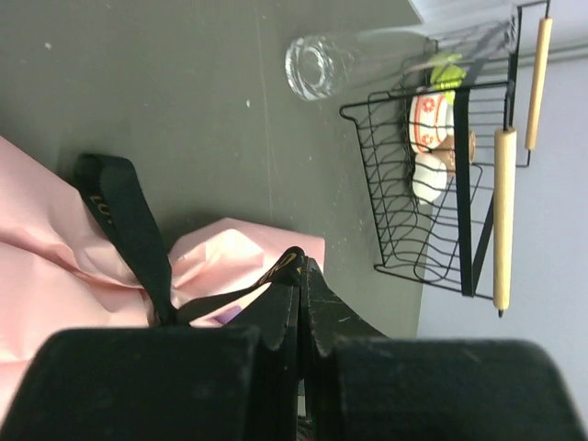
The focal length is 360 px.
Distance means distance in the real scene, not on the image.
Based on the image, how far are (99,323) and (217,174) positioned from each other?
17.0 cm

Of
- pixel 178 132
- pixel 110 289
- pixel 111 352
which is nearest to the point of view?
pixel 111 352

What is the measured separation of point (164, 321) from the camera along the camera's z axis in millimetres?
243

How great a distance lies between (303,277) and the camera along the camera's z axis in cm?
11.9

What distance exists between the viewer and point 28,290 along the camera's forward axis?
17.0 centimetres

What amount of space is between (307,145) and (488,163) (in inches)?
22.19

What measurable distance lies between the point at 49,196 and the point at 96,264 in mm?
48

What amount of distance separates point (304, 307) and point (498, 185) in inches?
13.56

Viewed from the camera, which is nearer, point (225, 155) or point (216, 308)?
point (216, 308)

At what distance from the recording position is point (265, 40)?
360 mm

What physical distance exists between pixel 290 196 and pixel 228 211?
0.307 ft

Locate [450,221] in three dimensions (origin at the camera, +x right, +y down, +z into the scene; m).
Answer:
(0.356, 0.002, 0.838)

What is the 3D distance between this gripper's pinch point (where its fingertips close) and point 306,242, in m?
0.218

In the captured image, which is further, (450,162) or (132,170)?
(450,162)

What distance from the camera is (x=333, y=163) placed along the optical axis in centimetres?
47.6

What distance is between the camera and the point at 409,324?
757mm

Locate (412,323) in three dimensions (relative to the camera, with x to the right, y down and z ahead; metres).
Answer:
(0.248, 0.223, 0.777)

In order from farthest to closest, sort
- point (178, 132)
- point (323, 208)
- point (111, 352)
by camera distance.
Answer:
point (323, 208), point (178, 132), point (111, 352)

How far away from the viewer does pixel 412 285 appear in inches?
29.54

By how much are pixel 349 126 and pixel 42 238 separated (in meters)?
0.405

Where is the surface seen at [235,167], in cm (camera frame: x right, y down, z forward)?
(-6.1, -5.1, 34.6)

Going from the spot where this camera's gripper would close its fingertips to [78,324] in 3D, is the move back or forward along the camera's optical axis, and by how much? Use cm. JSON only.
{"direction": "forward", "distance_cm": 3.7}

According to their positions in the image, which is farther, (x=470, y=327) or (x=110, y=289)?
(x=470, y=327)

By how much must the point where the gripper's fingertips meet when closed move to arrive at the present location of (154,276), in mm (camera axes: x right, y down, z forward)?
(-96, 17, 87)

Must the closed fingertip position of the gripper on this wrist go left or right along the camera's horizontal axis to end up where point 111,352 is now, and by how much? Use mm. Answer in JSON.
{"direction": "left", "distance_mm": 18}

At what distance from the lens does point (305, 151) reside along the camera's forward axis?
1.406 ft

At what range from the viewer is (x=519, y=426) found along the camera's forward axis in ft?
0.094
